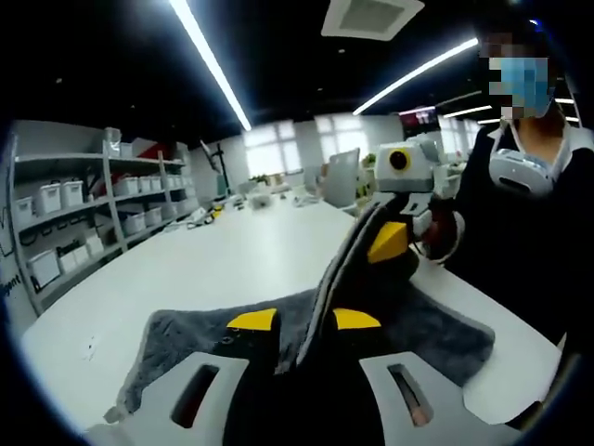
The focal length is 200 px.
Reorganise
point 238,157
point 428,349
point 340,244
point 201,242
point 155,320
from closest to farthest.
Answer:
1. point 428,349
2. point 155,320
3. point 340,244
4. point 201,242
5. point 238,157

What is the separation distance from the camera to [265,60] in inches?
94.55

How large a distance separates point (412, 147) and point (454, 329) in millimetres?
203

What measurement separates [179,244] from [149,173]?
3.741 metres

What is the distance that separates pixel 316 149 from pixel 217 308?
21.384 ft

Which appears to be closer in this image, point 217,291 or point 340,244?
point 217,291

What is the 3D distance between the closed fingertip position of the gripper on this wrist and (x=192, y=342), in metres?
0.127

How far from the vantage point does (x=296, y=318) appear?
19.7 cm

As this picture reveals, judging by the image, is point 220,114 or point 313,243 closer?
point 313,243

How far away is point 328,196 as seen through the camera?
1467 mm

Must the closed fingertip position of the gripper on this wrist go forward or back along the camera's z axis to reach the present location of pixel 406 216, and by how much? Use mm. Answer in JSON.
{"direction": "forward", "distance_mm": 58}

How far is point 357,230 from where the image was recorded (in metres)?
0.155

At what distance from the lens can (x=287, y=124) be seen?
5.913 metres

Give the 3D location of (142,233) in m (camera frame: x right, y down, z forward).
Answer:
(-2.294, 0.174, 2.176)

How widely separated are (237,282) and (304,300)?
160mm

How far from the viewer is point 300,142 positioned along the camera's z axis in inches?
241.28

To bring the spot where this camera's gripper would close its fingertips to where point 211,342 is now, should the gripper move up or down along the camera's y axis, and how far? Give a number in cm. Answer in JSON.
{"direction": "down", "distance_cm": 7.3}

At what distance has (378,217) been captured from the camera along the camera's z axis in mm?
160

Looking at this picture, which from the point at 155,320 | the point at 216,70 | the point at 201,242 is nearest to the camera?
the point at 155,320

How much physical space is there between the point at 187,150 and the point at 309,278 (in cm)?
580.5

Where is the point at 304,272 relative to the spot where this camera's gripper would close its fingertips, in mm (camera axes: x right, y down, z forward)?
(10, 36, 201)

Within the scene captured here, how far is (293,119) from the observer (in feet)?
19.092

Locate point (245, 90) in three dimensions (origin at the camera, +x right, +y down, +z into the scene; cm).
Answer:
(-112.4, -266.5, 326.0)

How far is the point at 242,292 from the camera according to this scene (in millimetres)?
297

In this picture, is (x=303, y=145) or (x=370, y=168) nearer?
(x=370, y=168)

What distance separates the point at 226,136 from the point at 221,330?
6501mm

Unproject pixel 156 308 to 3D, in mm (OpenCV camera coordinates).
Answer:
(-263, 157, 262)
